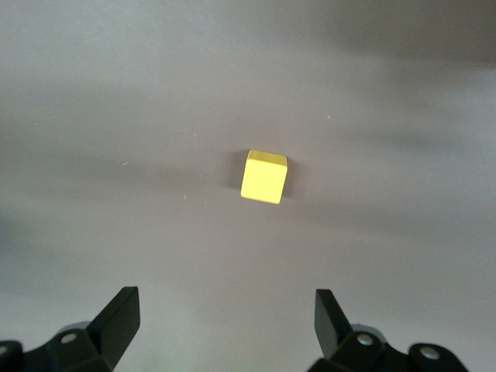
1. What is the distance that the fingertips are from the yellow block at x=265, y=177 in mm? Roughly is fine.
Approx. 214 mm
